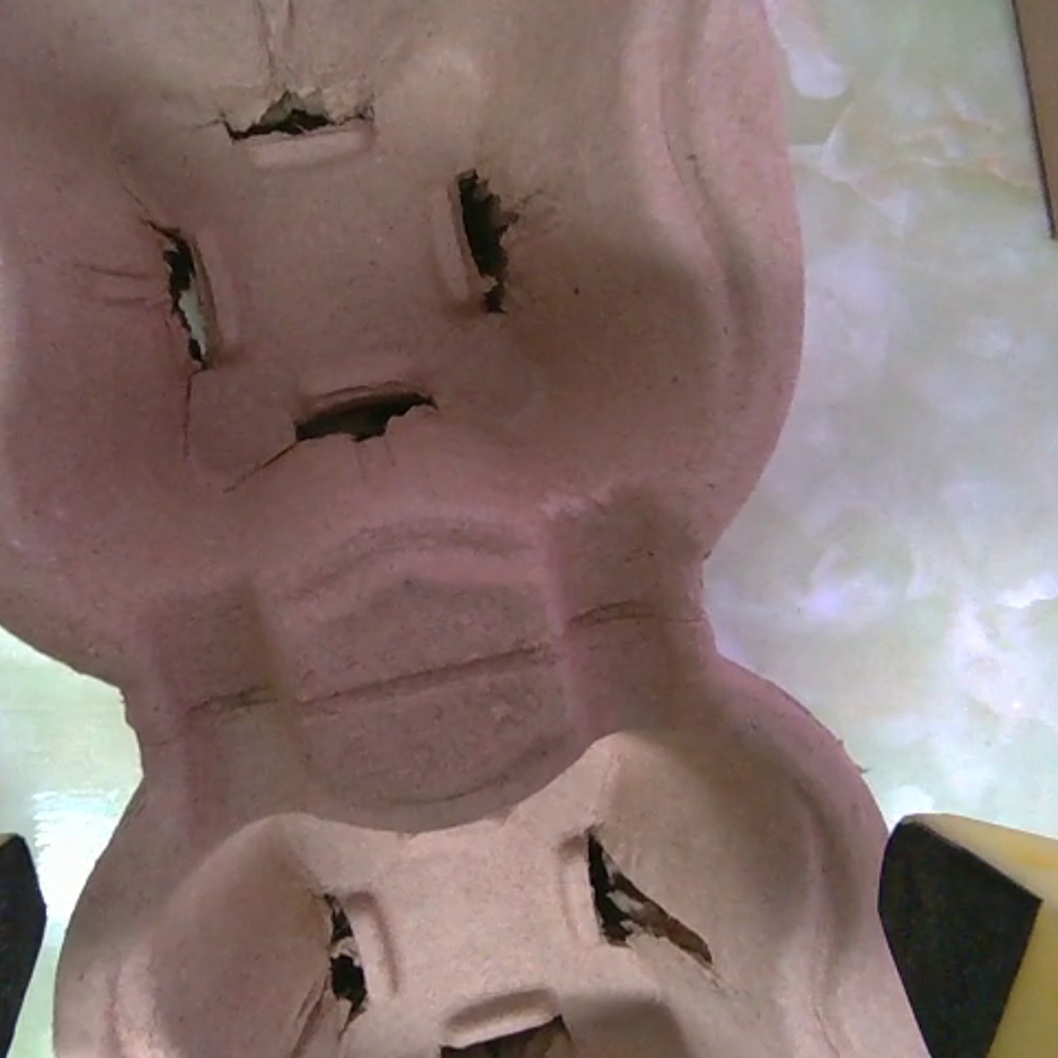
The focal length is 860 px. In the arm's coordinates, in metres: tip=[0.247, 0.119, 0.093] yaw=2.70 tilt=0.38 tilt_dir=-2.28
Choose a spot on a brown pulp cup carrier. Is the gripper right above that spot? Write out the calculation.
Brown pulp cup carrier: at (395, 486)
Spot straight below the gripper: (414, 681)
Offset right in the picture ≈ -0.005 m
Offset up in the picture ≈ 0.041 m
Picture right, in the arm's axes = (cos(yaw), sin(yaw)) = (cos(2.70), sin(2.70)) = (-0.904, 0.427)
Picture up, in the arm's axes = (-sin(yaw), cos(yaw)) = (-0.427, -0.904)
Move = offset right × picture right + offset up × picture up = -0.005 × (-0.904, 0.427) + 0.041 × (-0.427, -0.904) = (-0.013, -0.039) m
Goal = tip + move = (0.247, 0.119) + (-0.013, -0.039) = (0.234, 0.080) m
Length of the move = √((-0.013)² + (-0.039)²) = 0.041 m
Lined up (within 0.02 m)? 0.041 ≥ 0.02, so no
